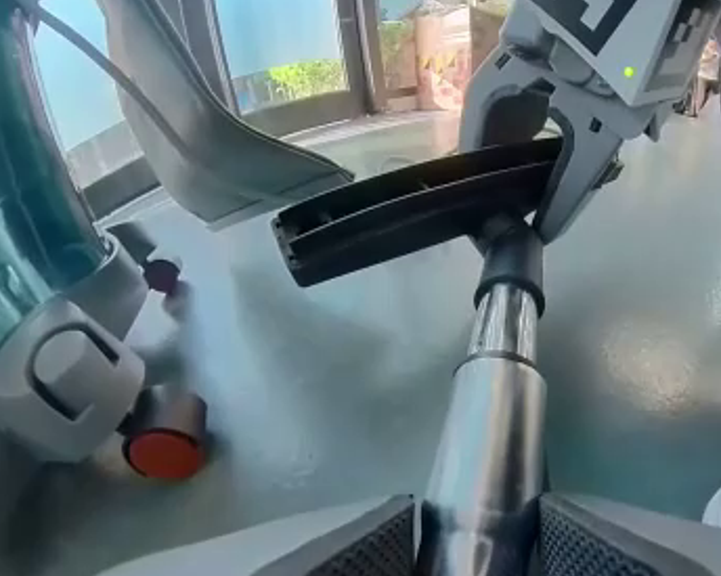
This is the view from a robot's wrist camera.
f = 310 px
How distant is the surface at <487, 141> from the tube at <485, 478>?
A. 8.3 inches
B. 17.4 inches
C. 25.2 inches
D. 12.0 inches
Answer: A
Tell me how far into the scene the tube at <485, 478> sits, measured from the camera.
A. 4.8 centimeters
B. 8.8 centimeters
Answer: B
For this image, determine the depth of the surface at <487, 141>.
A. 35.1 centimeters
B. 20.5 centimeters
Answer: B
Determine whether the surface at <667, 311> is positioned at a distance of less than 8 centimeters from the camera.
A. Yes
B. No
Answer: B
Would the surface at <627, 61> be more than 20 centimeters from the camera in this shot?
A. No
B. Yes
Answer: A
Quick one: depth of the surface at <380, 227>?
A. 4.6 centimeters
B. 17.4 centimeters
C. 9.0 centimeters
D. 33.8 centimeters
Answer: B
